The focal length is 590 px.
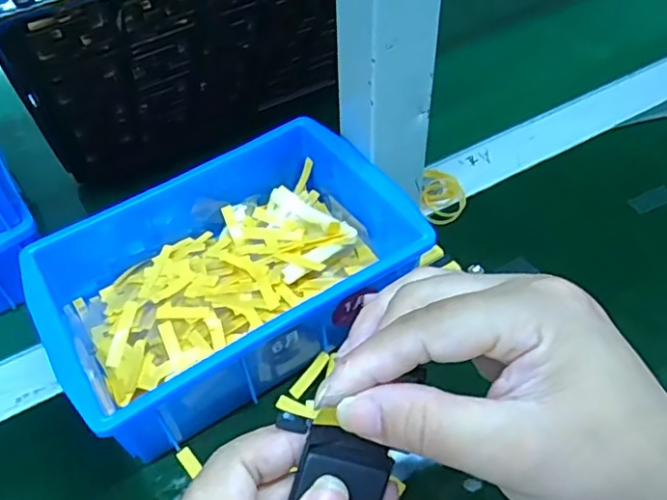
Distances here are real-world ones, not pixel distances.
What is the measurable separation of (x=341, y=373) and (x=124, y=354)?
0.184m

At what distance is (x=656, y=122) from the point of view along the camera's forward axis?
0.467 metres

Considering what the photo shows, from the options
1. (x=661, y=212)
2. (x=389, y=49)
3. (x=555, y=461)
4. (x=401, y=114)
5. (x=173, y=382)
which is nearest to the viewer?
(x=555, y=461)

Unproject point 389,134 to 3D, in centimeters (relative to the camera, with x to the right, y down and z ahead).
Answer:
(3.2, -6.6, 33.7)

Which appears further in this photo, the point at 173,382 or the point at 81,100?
the point at 81,100

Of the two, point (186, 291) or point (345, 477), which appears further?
point (186, 291)

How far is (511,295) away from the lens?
0.176 m

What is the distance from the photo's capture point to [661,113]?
474mm

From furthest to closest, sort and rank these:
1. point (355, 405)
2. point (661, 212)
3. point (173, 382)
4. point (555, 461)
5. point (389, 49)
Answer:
point (661, 212) > point (389, 49) > point (173, 382) > point (355, 405) > point (555, 461)

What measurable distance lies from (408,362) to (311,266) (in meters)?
0.165

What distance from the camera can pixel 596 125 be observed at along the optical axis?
0.469 m

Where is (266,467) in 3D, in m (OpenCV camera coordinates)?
(-0.021, 0.069, 0.184)

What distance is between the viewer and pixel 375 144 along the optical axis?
13.45 inches

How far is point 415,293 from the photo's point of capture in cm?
20.1

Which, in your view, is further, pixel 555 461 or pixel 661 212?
pixel 661 212

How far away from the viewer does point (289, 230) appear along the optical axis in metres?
0.362

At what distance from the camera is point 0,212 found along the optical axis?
32.9 cm

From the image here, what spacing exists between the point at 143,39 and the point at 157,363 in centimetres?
17.7

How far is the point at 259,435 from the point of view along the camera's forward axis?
0.187 metres

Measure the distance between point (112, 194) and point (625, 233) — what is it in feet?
1.287

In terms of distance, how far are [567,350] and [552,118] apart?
36.1 cm

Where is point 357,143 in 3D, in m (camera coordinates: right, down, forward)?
(0.014, -0.065, 0.358)
